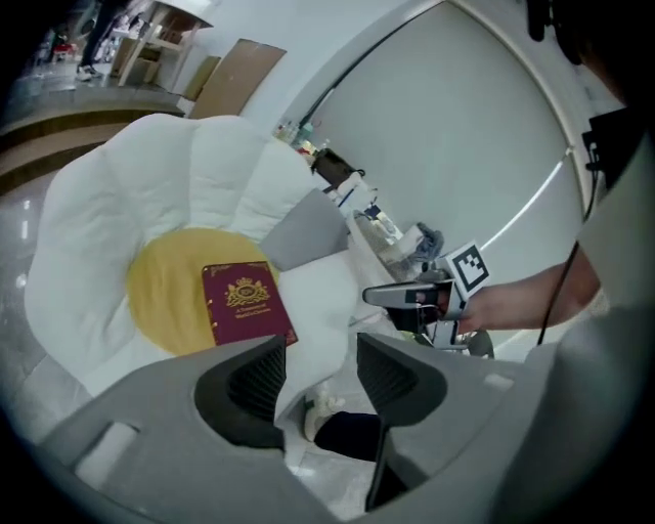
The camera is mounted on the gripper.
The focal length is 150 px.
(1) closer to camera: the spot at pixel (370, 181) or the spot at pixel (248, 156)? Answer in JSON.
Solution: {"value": "spot at pixel (248, 156)"}
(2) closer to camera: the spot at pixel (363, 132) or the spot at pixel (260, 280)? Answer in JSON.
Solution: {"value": "spot at pixel (260, 280)"}
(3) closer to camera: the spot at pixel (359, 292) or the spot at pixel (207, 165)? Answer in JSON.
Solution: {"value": "spot at pixel (207, 165)"}
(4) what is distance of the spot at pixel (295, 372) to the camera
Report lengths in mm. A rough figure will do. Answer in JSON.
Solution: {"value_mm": 313}
